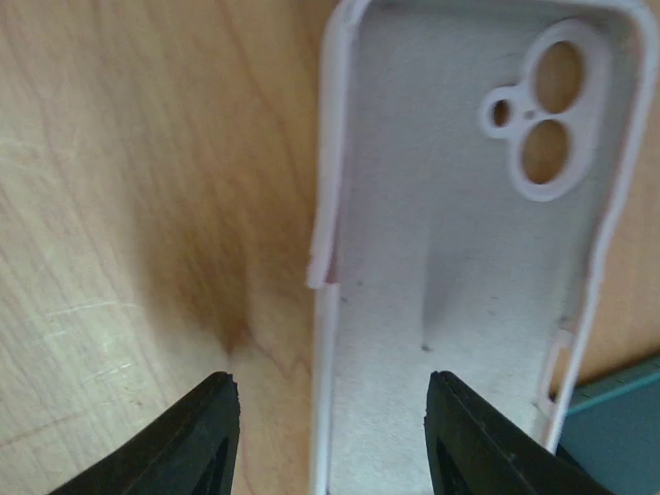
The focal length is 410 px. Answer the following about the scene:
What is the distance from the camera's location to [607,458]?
6.13 inches

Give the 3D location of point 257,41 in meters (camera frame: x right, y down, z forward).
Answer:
(-0.014, -0.041, 0.079)

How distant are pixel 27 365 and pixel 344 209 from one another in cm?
8.1

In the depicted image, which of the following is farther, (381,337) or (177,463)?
(381,337)

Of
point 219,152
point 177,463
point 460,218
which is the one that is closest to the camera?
point 177,463

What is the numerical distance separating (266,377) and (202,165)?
5.9cm

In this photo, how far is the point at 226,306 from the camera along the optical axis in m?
0.098

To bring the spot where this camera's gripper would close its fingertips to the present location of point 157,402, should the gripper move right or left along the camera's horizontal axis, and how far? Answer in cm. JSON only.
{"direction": "left", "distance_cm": 4.5}

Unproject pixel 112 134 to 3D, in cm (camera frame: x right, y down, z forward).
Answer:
(-4.2, -2.3, 7.9)

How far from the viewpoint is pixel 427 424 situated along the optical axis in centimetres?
9.7

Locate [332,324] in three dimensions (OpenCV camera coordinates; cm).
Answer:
(0.2, 2.0, 10.8)

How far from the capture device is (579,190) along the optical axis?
113mm

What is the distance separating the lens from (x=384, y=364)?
11.8cm

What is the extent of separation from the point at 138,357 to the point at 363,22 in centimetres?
9.2

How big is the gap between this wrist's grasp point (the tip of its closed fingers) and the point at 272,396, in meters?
0.024

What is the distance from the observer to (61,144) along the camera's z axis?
77mm

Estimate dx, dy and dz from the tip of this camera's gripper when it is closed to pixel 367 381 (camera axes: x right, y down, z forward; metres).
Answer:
(0.011, 0.004, 0.024)

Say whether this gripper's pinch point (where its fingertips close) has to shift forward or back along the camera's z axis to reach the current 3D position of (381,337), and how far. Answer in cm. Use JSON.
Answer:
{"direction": "forward", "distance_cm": 1.9}

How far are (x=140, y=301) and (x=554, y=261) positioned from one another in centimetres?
11.5

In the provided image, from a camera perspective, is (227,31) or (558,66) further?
(558,66)

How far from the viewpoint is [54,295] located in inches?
3.43

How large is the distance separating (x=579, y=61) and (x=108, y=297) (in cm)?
12.6

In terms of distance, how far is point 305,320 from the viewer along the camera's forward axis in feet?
0.346

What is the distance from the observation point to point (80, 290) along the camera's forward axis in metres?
0.088

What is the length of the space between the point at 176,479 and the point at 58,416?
0.056 m

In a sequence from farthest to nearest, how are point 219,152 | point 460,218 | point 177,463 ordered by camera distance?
1. point 460,218
2. point 219,152
3. point 177,463
